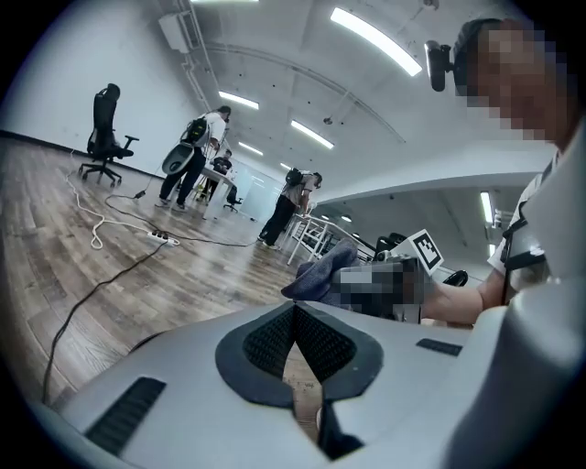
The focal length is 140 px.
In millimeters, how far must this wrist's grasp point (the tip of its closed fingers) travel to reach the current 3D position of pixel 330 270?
83

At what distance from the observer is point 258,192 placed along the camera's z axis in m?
5.012

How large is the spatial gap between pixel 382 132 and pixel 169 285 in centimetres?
400.9

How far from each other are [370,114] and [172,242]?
3837mm

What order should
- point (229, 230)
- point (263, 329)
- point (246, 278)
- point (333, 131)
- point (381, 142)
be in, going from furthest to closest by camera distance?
point (333, 131) → point (381, 142) → point (229, 230) → point (246, 278) → point (263, 329)

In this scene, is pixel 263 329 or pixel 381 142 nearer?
pixel 263 329

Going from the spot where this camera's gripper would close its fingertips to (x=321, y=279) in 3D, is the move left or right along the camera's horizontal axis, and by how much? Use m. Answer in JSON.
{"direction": "right", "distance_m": 0.027}

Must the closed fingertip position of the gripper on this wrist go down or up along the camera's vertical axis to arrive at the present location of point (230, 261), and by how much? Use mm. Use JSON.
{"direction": "down", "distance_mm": 193}

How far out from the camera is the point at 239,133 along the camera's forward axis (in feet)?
16.052

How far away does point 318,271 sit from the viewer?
0.173m

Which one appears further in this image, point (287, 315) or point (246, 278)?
point (246, 278)

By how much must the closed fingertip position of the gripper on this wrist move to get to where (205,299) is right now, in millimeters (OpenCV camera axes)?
(-453, 280, 479)

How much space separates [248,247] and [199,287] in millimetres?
1188

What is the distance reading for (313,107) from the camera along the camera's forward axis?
8.956 feet

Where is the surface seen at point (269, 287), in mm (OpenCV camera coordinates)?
(-200, 439, 1087)

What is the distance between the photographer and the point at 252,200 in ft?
16.332

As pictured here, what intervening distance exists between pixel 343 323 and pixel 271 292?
104.4 centimetres

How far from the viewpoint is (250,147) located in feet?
16.794

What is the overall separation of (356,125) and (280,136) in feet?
8.792

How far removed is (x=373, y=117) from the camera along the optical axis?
2177 mm

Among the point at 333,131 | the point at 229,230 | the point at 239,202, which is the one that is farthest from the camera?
the point at 239,202

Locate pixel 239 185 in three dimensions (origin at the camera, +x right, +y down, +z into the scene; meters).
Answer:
(-2.094, -1.862, 4.950)

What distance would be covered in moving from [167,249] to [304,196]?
6.552 feet

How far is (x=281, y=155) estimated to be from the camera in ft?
17.198

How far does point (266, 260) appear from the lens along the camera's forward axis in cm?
169.8

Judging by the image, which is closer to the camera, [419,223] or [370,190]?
[370,190]

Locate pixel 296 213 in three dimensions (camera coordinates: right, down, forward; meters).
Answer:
(0.038, -0.350, 2.394)
